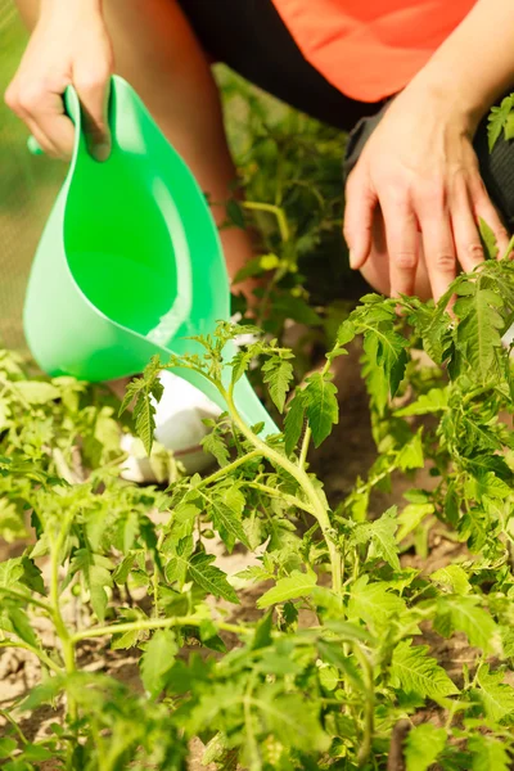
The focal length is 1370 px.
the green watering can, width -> approximately 17.3 cm
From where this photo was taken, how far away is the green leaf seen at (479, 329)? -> approximately 88.4 cm
